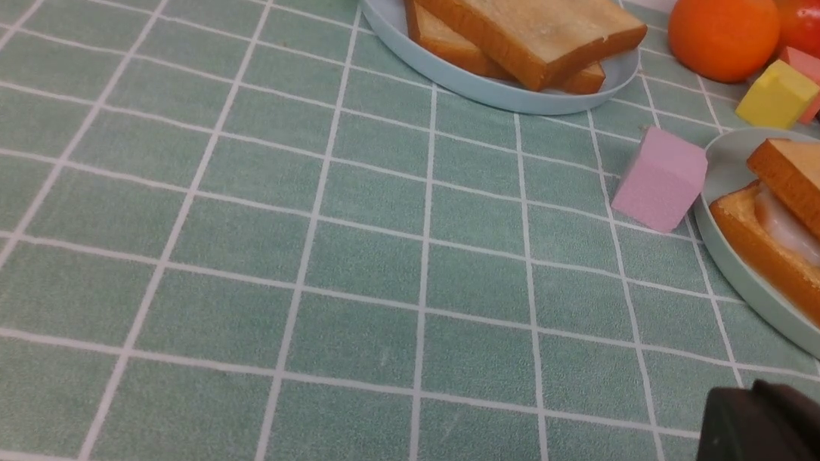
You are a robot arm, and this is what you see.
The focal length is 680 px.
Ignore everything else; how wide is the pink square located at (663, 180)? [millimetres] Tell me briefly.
Measured across, the pink square located at (663, 180) comes to 37 mm.

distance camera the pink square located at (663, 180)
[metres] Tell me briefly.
Along the camera's viewing axis, the pink square located at (663, 180) is 0.347 m out.

